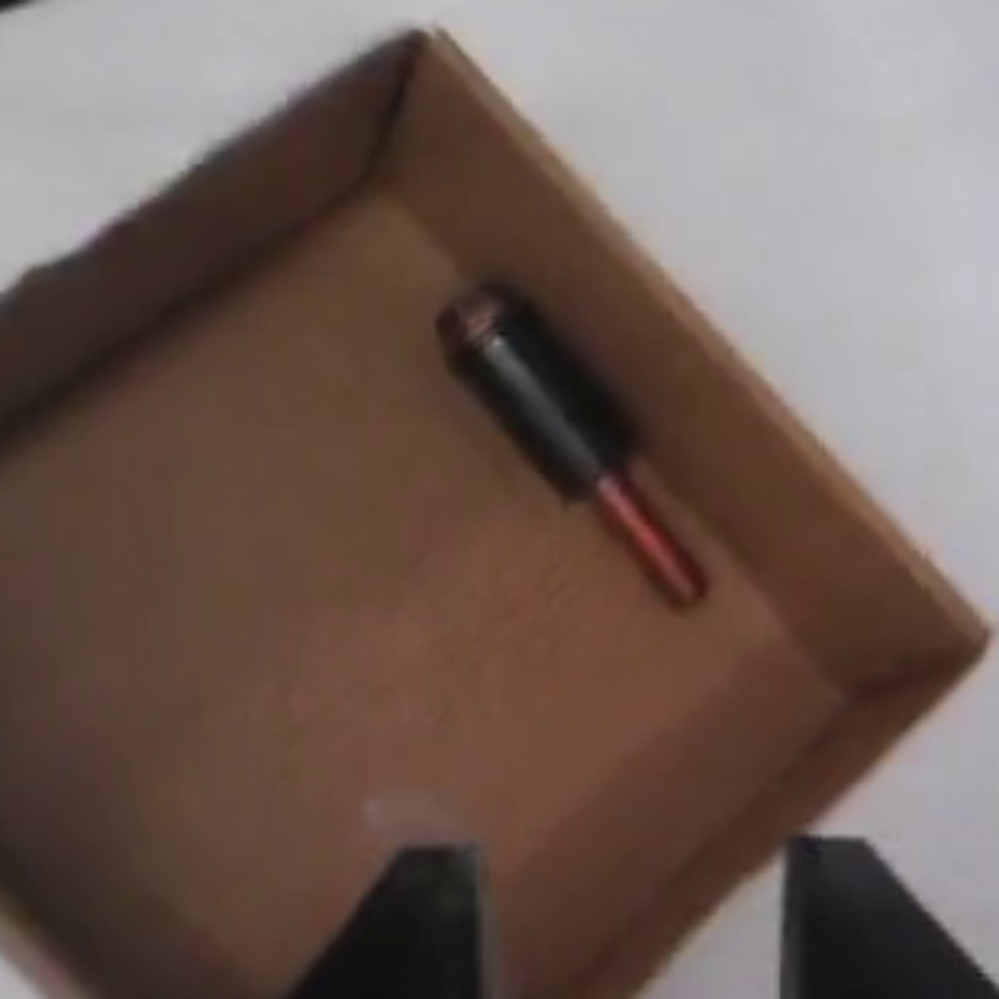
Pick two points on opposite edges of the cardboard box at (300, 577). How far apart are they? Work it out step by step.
Actual size ~ 15.1 cm
Opposite edges: (25, 277), (654, 965)
Apparent size = sqrt((654 - 25)**2 + (965 - 277)**2) = 932 px
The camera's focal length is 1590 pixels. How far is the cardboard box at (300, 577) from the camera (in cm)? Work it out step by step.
Depth = focal length * actual size / apparent size = 1590 * 15.1 / 932 = 25.8 cm
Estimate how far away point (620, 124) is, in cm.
31.5
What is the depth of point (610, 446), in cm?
28.5
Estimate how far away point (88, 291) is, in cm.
26.3
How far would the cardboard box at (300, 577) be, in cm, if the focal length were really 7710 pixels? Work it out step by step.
Depth = focal length * actual size / apparent size = 7710 * 15.1 / 932 = 124.9 cm
